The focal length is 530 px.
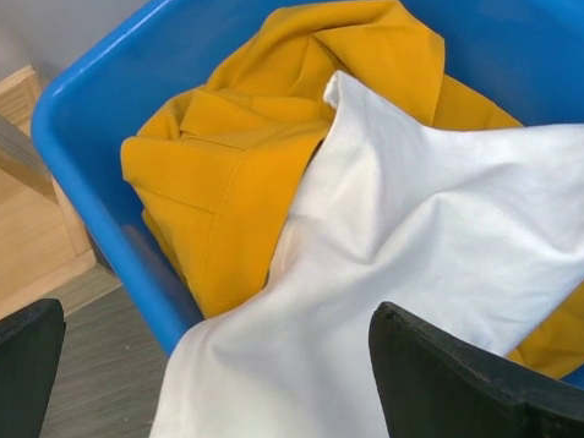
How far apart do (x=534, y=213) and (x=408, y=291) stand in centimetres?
7.8

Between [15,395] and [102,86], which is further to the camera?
[102,86]

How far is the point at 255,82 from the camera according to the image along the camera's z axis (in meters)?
0.438

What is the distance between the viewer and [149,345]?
1.366 feet

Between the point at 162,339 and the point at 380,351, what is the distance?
17.5cm

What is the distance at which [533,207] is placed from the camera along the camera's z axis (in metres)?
0.305

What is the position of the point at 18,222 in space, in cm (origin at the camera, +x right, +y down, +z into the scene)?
(-26.3, 0.2, 48.1)

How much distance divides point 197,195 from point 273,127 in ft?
0.203

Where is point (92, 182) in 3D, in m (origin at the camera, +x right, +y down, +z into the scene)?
(-0.135, -0.025, 0.346)

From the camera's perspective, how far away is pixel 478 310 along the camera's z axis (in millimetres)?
311

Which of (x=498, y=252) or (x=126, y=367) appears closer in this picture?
(x=498, y=252)

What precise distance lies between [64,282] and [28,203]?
0.132 m

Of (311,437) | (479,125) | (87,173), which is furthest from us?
(479,125)

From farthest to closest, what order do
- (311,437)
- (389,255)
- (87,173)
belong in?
(87,173) → (389,255) → (311,437)

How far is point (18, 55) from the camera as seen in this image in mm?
491

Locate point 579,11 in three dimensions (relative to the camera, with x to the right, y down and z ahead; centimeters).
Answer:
(15.5, -11.3, 31.6)

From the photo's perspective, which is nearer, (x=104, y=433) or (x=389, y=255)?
(x=389, y=255)

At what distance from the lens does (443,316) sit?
12.26 inches

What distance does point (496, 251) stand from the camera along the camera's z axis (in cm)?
29.2

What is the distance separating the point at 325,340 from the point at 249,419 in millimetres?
56

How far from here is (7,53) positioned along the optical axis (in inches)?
19.07

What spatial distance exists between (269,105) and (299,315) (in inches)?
6.47

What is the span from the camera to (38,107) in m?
0.368
